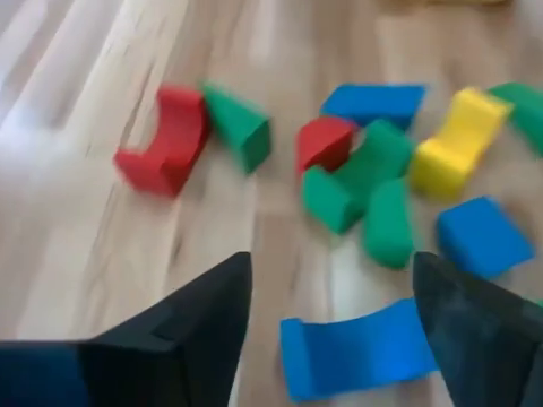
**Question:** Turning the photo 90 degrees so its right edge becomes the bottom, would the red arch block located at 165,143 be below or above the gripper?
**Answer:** above

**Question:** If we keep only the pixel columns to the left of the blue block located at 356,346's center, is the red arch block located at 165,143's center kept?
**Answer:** yes

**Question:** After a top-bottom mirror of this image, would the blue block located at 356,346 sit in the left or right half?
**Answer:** right

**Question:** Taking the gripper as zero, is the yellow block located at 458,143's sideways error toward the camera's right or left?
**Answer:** right

